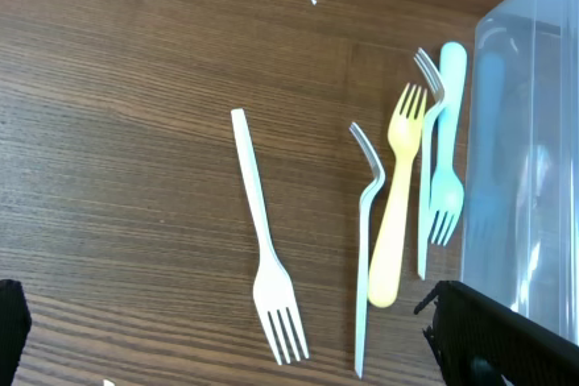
Q1. Does the white fork @ (274, 298) lie to the left of the claw here? Return JSON.
A1. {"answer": false}

Q2. Should the white fork @ (274, 298) go down or up in the frame in order to reach the beige fork @ (409, 113)? Return JSON.
A2. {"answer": "up"}

Q3. If the robot picked up the white fork @ (274, 298), would it need to carry it left or right to reach the beige fork @ (409, 113)? Return JSON.
A3. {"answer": "right"}

